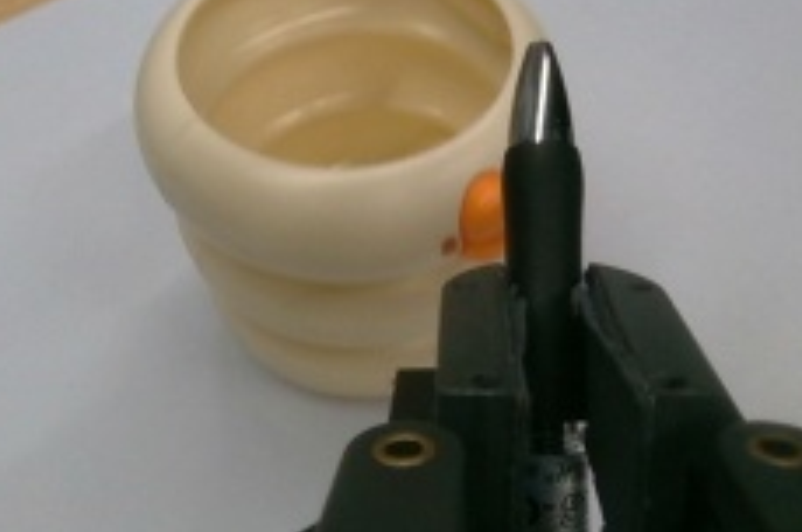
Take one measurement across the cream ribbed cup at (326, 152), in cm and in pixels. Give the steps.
Real span ≈ 7.8 cm
Opposite edges: (138, 89), (463, 199)
Apparent span = √((463 - 138)² + (199 - 89)²) = 343 px
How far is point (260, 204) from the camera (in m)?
0.158
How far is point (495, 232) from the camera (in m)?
0.170
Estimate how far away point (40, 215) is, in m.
0.268
